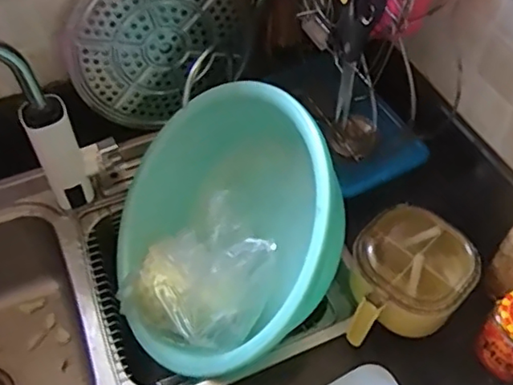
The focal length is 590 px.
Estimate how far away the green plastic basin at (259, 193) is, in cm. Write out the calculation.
Edge pixels: (231, 82), (231, 374)
Actual size ≈ 39.2 cm
Apparent size = 374 − 82 = 292 px
Distance = focal length × actual size ÷ apparent size = 590 × 39.2 ÷ 292 = 79.2 cm
